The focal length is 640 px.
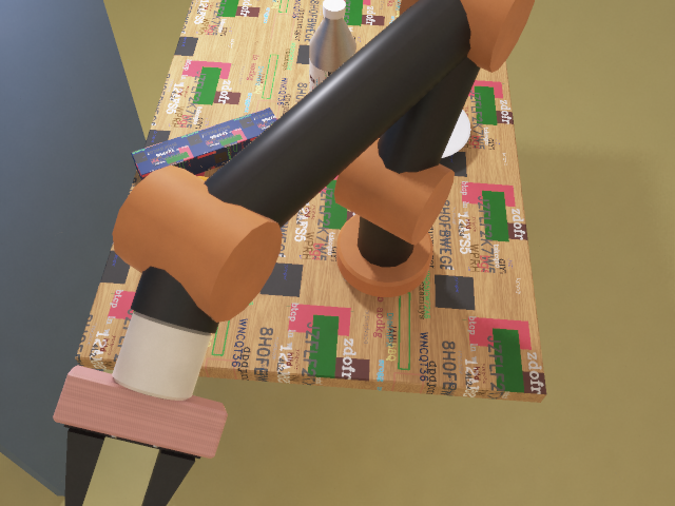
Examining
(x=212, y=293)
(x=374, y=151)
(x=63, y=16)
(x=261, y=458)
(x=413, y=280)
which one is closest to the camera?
(x=212, y=293)

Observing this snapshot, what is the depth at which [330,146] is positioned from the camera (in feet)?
1.852

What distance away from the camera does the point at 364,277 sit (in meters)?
0.822

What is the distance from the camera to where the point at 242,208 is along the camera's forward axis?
0.531 metres

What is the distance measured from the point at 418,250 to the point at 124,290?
0.387 metres

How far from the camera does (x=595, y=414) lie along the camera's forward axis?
59.03 inches

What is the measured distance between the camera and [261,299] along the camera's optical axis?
2.749ft

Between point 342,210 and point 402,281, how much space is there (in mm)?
163

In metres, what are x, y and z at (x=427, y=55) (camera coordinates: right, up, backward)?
(0.084, 0.184, -0.600)

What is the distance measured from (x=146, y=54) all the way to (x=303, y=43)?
4.020ft

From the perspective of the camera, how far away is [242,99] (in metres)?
1.048

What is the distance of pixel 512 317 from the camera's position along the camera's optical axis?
835mm

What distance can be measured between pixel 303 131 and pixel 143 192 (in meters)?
0.144

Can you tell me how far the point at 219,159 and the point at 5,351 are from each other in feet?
1.628

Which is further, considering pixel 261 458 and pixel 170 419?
pixel 261 458

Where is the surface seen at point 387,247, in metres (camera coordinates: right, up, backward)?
(0.062, 0.007, -0.793)

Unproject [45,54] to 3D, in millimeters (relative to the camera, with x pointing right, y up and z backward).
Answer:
(-512, 349, -1131)

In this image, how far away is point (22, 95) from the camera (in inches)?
41.83

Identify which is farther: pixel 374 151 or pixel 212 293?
pixel 374 151

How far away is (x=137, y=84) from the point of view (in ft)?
6.829

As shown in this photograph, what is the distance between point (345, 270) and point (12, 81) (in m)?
0.635

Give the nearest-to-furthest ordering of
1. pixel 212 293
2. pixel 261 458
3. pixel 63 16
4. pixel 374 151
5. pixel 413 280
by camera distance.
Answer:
pixel 212 293, pixel 374 151, pixel 413 280, pixel 63 16, pixel 261 458
